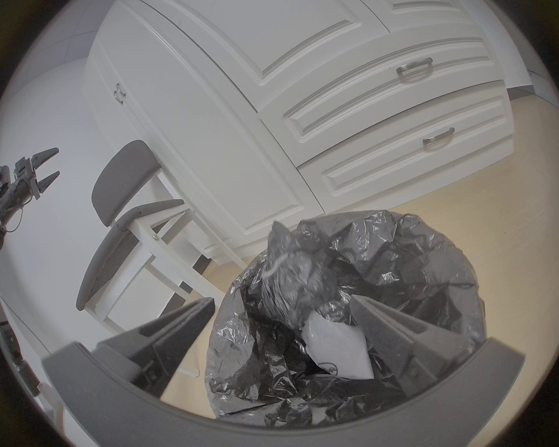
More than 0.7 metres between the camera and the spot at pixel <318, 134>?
nope

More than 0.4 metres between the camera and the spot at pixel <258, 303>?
nope

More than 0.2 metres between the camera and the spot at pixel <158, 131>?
yep

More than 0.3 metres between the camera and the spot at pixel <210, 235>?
yep

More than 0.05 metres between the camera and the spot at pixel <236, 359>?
yep

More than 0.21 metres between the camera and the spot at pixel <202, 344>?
yep

